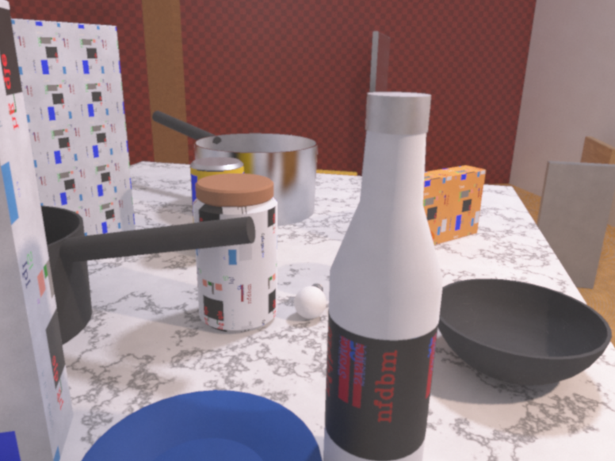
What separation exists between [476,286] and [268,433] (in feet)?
0.834

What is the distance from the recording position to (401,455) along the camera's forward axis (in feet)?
0.906

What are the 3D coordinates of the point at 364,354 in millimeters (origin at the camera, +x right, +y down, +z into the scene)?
(29, 63, 256)

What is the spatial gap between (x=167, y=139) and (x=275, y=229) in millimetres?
2130

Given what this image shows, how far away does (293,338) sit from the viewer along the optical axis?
469 mm

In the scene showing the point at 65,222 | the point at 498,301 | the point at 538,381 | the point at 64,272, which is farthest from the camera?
the point at 65,222

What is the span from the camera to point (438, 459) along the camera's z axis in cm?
33.1

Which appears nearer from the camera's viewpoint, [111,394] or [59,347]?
[59,347]

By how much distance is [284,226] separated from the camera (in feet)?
2.562

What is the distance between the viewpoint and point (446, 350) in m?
0.454

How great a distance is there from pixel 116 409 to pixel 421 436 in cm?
22.3

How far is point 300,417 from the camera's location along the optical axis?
14.45 inches

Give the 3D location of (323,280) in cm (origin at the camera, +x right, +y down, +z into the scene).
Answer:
(1.9, 5.8, 59.4)

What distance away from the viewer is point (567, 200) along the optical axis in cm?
228.4

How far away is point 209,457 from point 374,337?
0.151 metres

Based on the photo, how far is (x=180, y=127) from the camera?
0.922 metres

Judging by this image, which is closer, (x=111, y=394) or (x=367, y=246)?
(x=367, y=246)
